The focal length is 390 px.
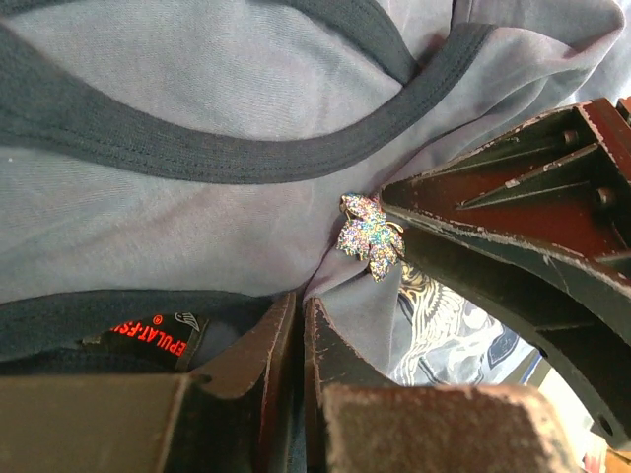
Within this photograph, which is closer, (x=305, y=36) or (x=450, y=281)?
(x=305, y=36)

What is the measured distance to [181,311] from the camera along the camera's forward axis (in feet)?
0.42

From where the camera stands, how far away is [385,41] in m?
0.16

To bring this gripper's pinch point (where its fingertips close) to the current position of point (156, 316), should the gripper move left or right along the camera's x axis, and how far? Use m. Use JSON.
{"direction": "left", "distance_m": 0.046}

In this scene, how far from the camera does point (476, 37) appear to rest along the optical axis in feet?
0.57

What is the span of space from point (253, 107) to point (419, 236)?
0.330ft

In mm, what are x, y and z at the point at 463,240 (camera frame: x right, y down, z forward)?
(53, 0, 143)

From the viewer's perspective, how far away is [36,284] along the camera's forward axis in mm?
106

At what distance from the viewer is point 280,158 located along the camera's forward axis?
0.15 meters

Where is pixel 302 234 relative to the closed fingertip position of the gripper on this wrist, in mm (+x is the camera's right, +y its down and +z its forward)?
(0, -27, 11)

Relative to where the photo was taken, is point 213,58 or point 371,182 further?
point 371,182

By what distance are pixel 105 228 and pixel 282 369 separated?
2.88 inches

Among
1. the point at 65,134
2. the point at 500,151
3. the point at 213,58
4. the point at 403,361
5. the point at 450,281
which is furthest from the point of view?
the point at 403,361

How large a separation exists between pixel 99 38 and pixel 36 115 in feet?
0.09

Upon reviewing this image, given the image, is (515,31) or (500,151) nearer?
(500,151)

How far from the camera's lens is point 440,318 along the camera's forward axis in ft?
0.67

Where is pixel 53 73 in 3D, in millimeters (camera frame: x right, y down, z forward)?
(-69, -43, 98)

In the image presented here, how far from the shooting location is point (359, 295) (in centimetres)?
17.0

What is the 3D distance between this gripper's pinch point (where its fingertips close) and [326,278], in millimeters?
18

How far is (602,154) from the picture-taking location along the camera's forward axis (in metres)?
0.12

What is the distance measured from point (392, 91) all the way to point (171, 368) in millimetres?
149

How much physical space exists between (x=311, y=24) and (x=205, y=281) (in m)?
0.10

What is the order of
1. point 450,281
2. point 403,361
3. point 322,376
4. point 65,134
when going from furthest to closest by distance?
point 403,361 → point 450,281 → point 65,134 → point 322,376

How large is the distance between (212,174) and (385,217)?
3.37 inches

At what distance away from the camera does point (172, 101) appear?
0.391ft

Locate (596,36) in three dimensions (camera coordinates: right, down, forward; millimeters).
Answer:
(136, -100, 188)

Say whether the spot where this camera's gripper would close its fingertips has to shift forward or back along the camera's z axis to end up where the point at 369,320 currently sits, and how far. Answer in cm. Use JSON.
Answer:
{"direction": "forward", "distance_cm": 2.2}
